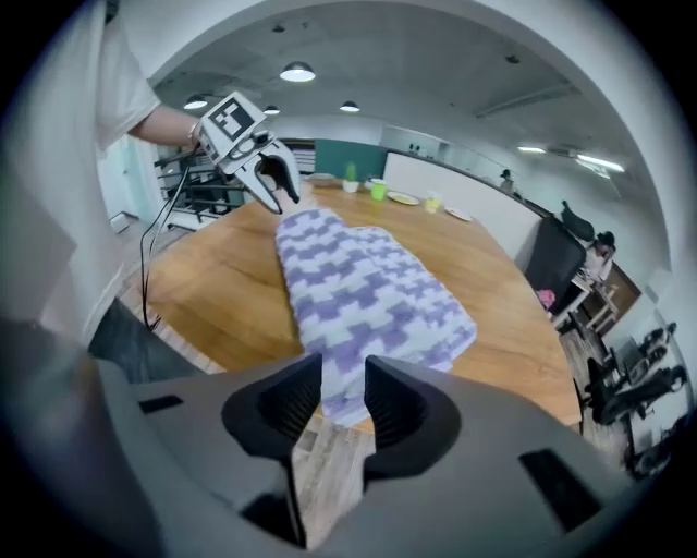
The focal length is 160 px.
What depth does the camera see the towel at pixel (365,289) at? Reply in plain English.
The distance from the camera to the towel at pixel (365,289) is 237 mm.
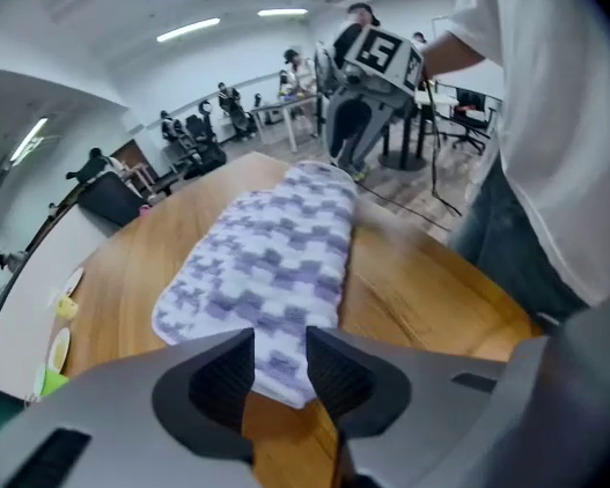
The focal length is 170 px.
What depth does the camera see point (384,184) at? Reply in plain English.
The distance from the camera to point (384,184) is 1697 mm.
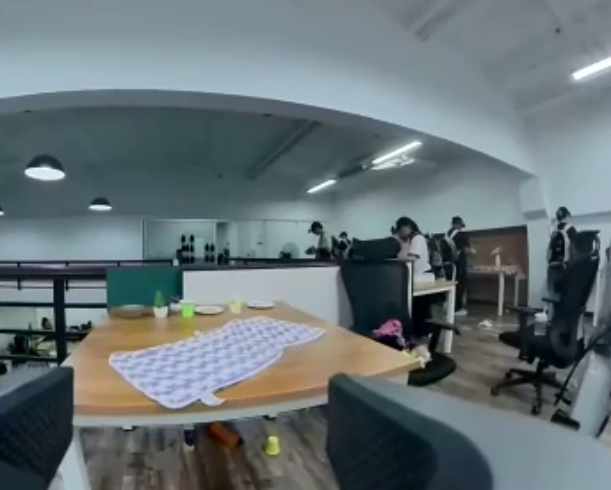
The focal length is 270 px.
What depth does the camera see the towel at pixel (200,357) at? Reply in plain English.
The distance from the camera to the towel at pixel (200,357) is 703 mm.
